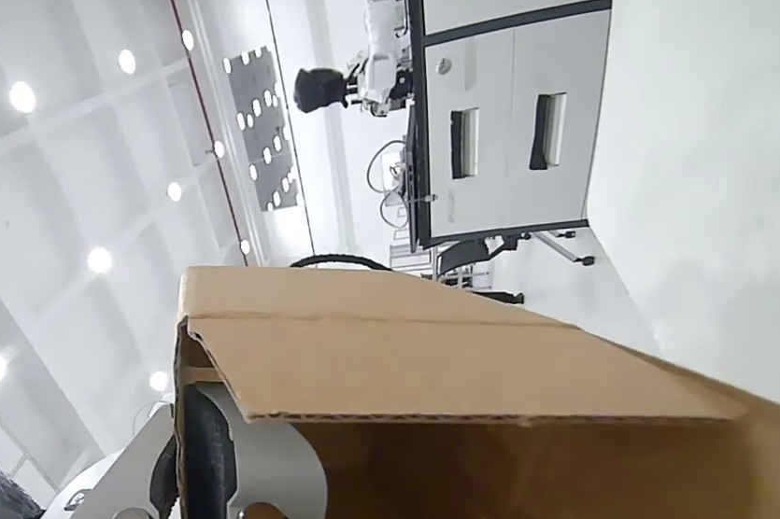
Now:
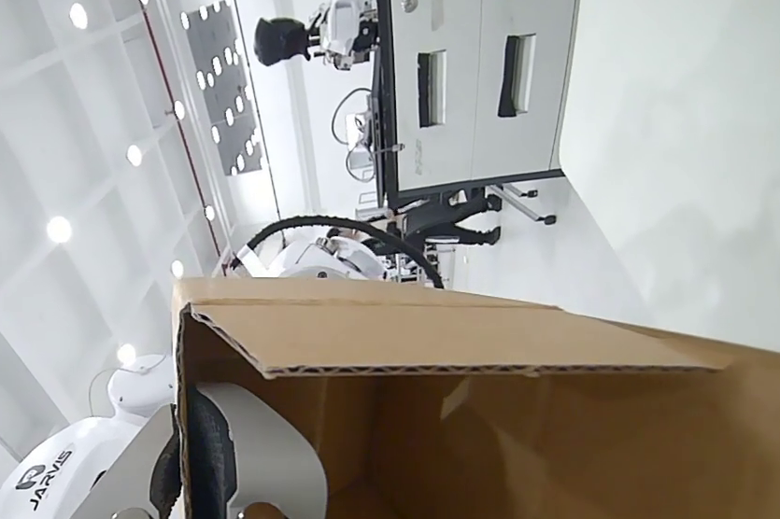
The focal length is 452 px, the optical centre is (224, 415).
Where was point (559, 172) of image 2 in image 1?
[585, 222]
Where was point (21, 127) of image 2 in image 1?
[69, 164]
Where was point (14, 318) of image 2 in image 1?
[52, 343]
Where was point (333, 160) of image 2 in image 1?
[367, 202]
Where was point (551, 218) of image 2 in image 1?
[589, 259]
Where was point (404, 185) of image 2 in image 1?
[436, 232]
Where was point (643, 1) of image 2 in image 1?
[664, 77]
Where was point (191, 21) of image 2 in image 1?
[232, 66]
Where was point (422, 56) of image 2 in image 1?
[455, 113]
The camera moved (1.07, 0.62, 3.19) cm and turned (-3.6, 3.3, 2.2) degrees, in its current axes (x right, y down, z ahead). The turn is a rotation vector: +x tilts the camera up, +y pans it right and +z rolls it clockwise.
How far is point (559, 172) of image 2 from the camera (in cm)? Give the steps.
Same point in image 1: (585, 222)
Lens distortion: too large to triangulate
Estimated depth ≈ 77.4 cm
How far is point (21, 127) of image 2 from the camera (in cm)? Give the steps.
Same point in image 1: (69, 164)
Lens distortion: too large to triangulate
Estimated depth ≈ 417.3 cm
